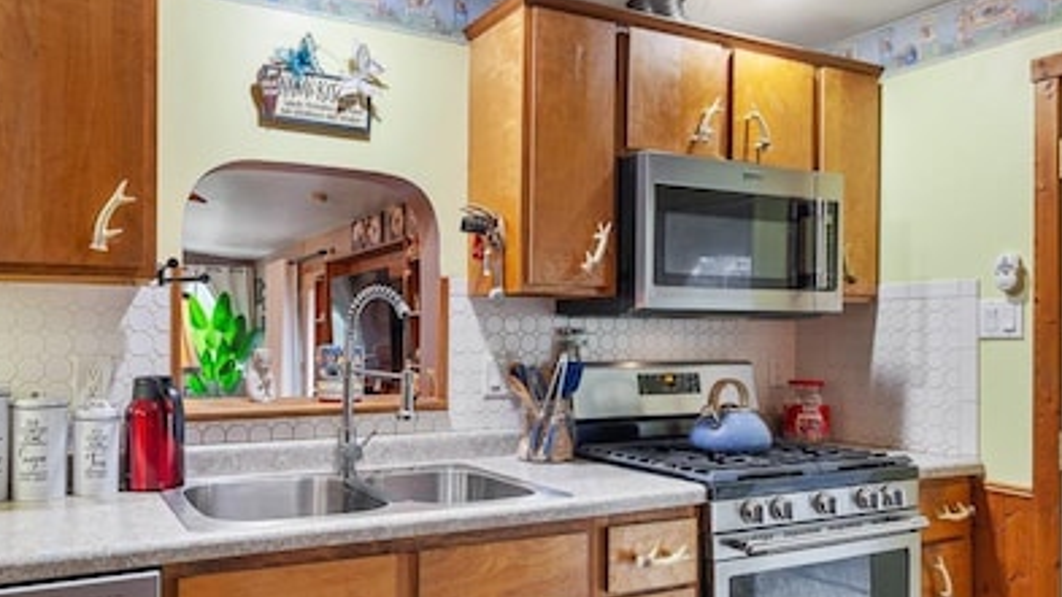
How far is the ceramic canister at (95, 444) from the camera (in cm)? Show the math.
Opposite edges: (97, 401), (95, 498)
Real size across the view ≈ 21.4 cm
Size in the image = √((97 - 95)² + (498 - 401)²) = 97 px
Focal length ≈ 850 px
Distance = focal length · real size / size in the image = 850 · 21.4 / 97 = 187.5 cm
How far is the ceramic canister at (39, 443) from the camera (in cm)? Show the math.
Opposite edges: (39, 395), (39, 502)
Real size across the view ≈ 22.9 cm
Size in the image = 502 - 395 = 107 px
Distance = focal length · real size / size in the image = 850 · 22.9 / 107 = 181.9 cm
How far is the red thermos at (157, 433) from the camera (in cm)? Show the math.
Opposite edges: (154, 375), (153, 492)
Real size across the view ≈ 27.0 cm
Size in the image = √((154 - 153)² + (492 - 375)²) = 117 px
Distance = focal length · real size / size in the image = 850 · 27.0 / 117 = 196.2 cm
